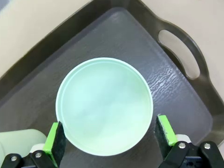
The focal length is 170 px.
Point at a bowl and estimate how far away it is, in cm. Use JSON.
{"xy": [104, 105], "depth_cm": 22.4}
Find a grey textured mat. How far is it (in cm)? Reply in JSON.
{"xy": [134, 35], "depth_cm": 24.7}
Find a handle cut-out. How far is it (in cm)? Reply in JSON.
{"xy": [183, 52], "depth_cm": 23.2}
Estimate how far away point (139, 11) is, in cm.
24.1
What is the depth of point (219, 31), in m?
0.23
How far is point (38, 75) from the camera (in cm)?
26.5
